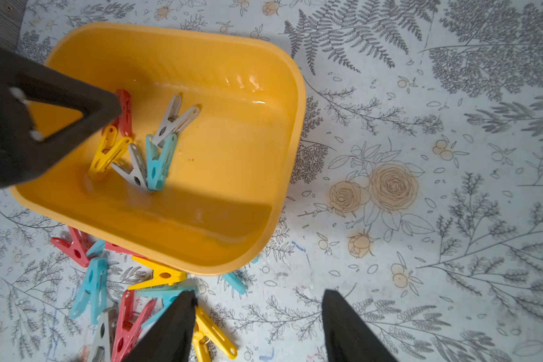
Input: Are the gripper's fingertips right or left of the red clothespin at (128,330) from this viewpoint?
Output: right
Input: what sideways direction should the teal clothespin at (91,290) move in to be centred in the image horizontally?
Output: right
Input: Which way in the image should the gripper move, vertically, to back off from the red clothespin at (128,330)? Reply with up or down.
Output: up
